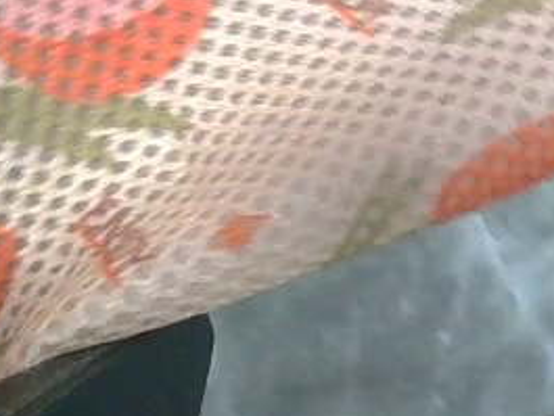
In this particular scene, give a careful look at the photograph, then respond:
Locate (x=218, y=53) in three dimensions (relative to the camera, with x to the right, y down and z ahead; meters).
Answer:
(-0.006, -0.017, 0.106)

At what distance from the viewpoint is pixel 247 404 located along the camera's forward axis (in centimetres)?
20.7

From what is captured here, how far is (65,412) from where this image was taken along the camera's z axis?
108mm

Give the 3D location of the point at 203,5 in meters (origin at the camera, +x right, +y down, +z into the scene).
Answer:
(-0.007, -0.022, 0.104)

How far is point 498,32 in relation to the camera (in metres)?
0.112

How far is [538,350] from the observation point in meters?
0.231

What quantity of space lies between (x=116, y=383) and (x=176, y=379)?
2.3 centimetres

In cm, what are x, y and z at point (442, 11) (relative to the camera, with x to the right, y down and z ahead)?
(2.0, -2.4, 11.0)

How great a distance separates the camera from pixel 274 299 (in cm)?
20.4

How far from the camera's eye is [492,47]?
11.3 cm

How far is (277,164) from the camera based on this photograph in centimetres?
11.4

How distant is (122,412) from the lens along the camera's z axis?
123 millimetres

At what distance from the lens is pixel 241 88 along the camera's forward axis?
10.8cm

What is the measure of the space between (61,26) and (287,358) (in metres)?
0.120
